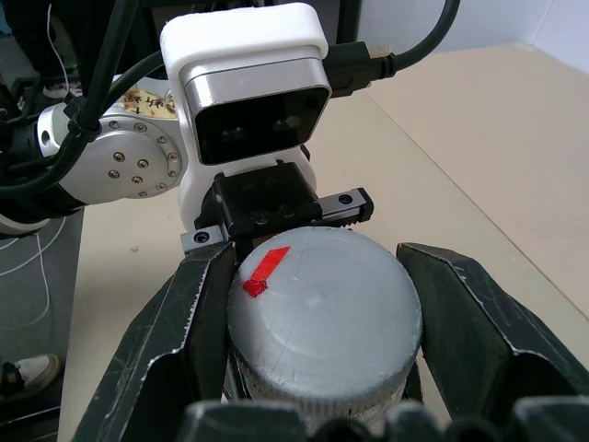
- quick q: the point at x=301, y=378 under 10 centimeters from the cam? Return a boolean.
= true
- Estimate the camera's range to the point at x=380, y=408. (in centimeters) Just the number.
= 7.6
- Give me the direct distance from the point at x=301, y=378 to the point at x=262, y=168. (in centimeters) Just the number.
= 10.0
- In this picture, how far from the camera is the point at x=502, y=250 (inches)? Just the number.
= 14.4
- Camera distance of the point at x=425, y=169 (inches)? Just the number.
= 17.9
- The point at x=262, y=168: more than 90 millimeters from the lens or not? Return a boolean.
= true
